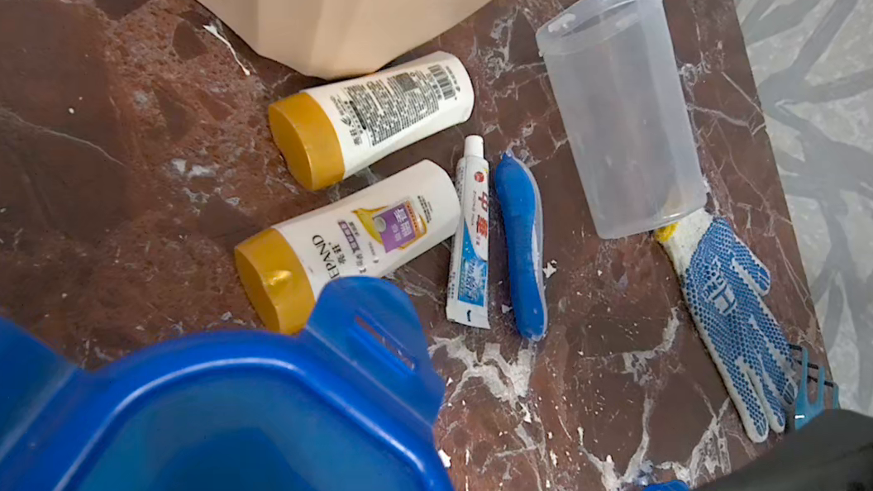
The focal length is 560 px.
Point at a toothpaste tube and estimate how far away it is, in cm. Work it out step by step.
Pixel: (471, 270)
Endpoints: (466, 137), (467, 325)
Span in pixels = sqrt((467 - 466)^2 + (325 - 137)^2) = 188 px
True span: about 10.5 cm
Distance from the camera = focal length * true span / span in pixels = 560 * 10.5 / 188 = 31.3 cm
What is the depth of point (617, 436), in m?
0.368
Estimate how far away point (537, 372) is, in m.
0.338
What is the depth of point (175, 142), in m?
0.241
